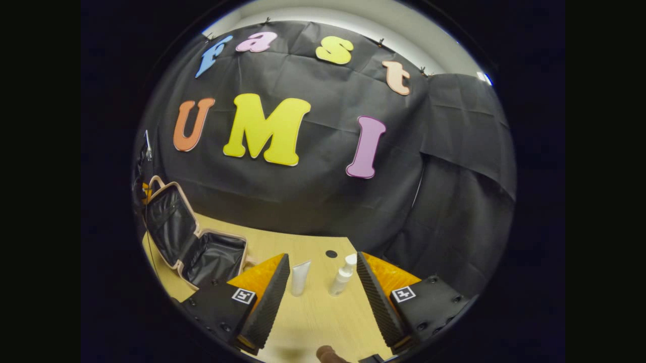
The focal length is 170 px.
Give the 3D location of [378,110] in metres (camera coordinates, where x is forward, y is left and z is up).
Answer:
(0.684, -0.291, 0.487)

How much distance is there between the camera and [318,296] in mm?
467

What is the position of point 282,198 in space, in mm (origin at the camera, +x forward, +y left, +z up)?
(742, 168, -10)

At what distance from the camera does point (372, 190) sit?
2.819 feet

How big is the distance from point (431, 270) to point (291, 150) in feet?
3.725

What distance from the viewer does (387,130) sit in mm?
736

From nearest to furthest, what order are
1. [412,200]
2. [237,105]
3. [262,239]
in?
1. [237,105]
2. [262,239]
3. [412,200]

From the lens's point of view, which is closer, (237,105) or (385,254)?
(237,105)

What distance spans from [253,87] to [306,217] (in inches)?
29.57

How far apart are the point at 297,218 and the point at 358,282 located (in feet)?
1.462

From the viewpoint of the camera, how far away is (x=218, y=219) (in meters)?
0.722

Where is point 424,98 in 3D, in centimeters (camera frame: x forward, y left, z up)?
(73.1, -67.3, 72.3)

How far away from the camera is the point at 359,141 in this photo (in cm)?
71.6

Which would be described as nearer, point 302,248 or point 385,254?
point 302,248

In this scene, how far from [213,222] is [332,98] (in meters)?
0.884

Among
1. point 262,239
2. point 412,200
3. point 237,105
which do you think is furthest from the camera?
point 412,200

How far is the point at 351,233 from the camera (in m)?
0.923

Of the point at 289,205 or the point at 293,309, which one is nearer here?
the point at 293,309

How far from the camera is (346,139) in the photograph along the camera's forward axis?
698 millimetres

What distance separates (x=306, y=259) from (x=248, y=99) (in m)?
0.831

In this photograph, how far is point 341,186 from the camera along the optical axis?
31.11 inches

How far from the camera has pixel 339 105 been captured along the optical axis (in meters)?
0.641

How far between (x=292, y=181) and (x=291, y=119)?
12.09 inches
